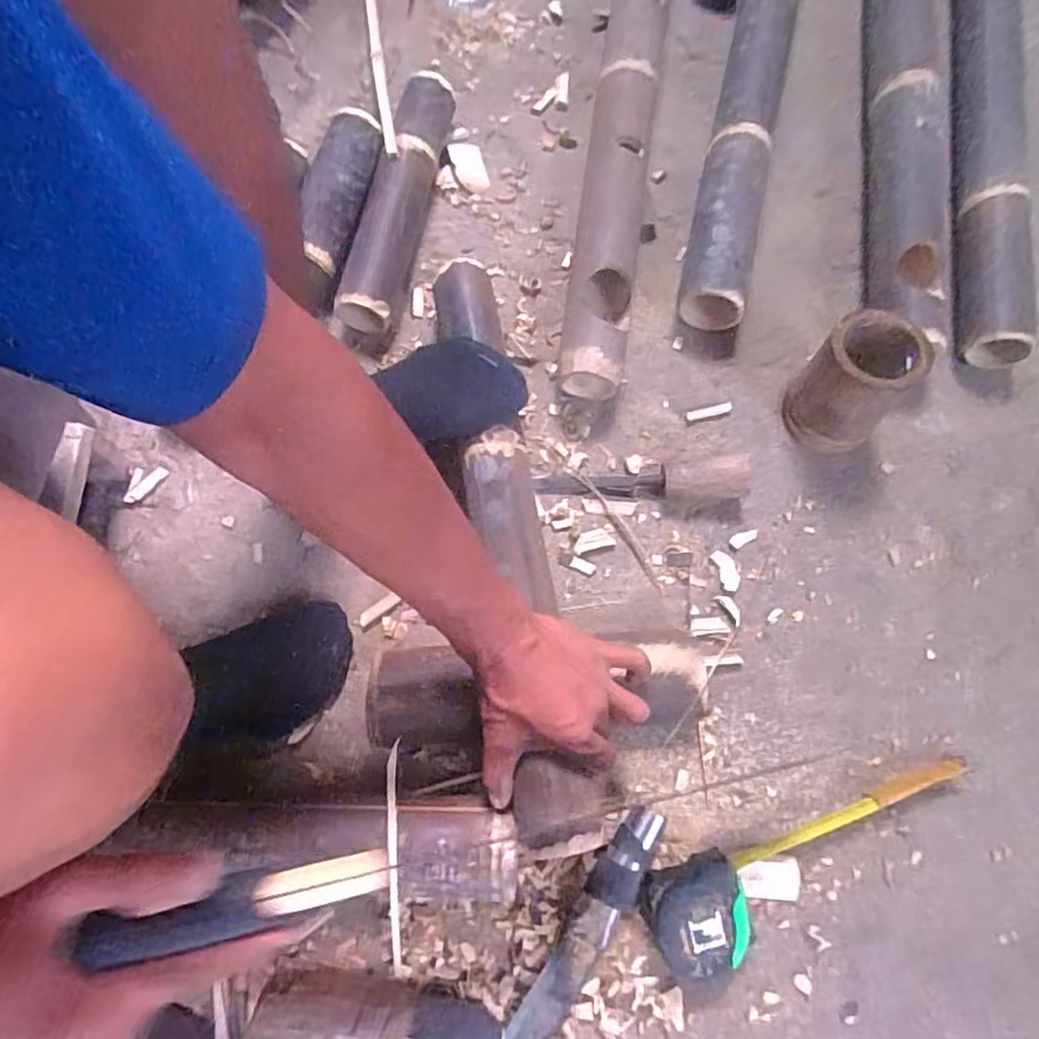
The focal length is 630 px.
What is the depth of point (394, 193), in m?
0.642
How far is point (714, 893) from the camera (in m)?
0.502
